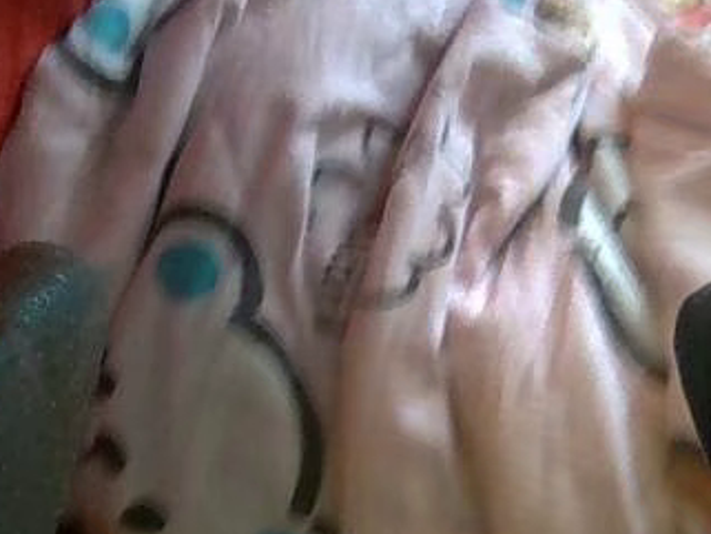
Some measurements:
[request] What is the true 3D distance from the point at column 499, row 118 to the point at column 160, row 103?
[reply] Roughly 6.8 inches
[request] Tell me the distance from the viewpoint to the point at column 461, row 76.
[reply] Roughly 17.4 inches
[request] Is the point at column 353, row 360 nearer than 10 inches to the camera or not? Reply YES or NO.
[reply] NO
